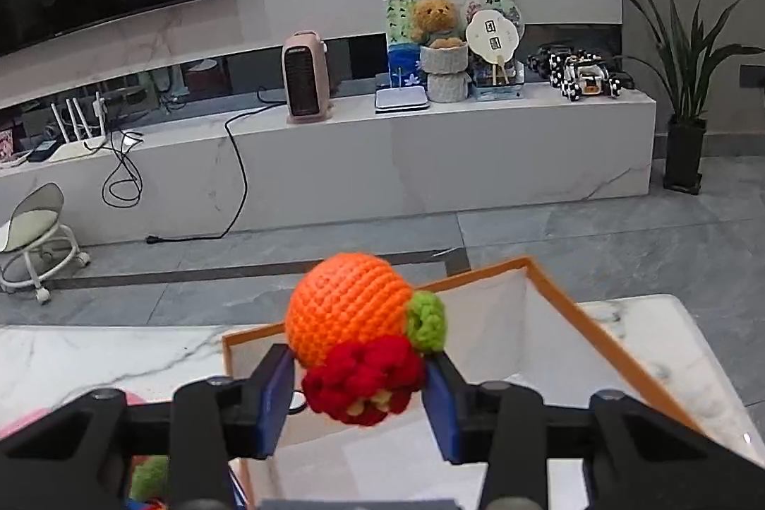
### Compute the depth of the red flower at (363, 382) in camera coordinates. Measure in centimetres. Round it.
12 centimetres.

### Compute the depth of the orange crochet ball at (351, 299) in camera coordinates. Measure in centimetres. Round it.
13 centimetres.

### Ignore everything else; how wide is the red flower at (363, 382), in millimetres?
30 millimetres.

